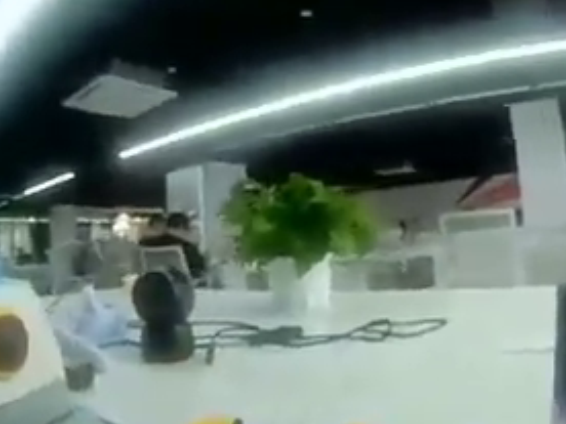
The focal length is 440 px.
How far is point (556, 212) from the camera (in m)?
4.38
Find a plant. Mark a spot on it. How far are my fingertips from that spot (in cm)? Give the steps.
Where the fingertips would meet: at (343, 395), depth ≈ 12.8 cm
Plant: at (298, 220), depth ≈ 91.3 cm
Forward = object depth − fingertip depth = 91.3 − 12.8 = 78.5 cm
Right of the fingertips ≈ -3.0 cm
Down from the fingertips ≈ -5.2 cm
Total distance = √(forward² + right² + down²) = √(78.5² + (-3.0)² + (-5.2)²) = 78.7 cm
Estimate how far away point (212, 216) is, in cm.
479.4
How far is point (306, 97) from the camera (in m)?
4.17
